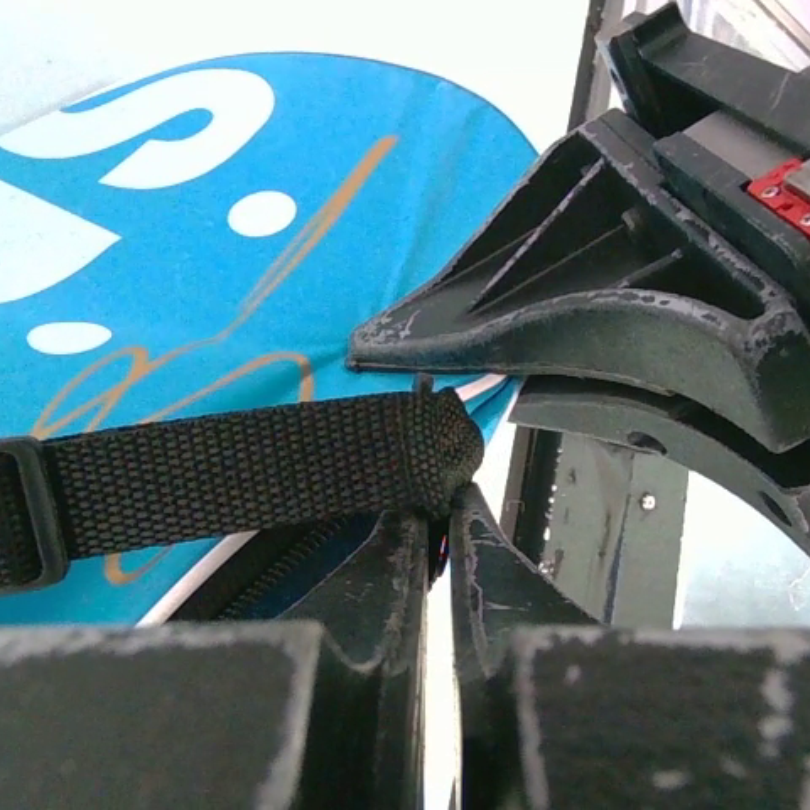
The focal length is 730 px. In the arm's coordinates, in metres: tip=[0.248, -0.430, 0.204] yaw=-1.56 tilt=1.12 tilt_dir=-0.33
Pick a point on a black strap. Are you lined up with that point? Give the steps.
Black strap: pixel (10, 507)
Going straight down, the gripper lands at: (441, 494)
Gap right in the image: about -0.076 m
Gap up in the image: about -0.002 m
Image right, in the arm's axes = (cos(yaw), sin(yaw)) = (cos(-1.56), sin(-1.56)) = (0.011, -1.000)
Image up, in the arm's axes = (-sin(yaw), cos(yaw)) = (1.000, 0.011)
Move = gap right * image right + gap up * image up = -0.076 * (0.011, -1.000) + (-0.002) * (1.000, 0.011) = (-0.003, 0.076) m
Goal = tip + move = (0.248, -0.430) + (-0.003, 0.076) = (0.245, -0.354) m
Length of the move = sqrt((-0.003)^2 + 0.076^2) = 0.076 m
Lined up (within 0.02 m)? 0.076 >= 0.02, so no
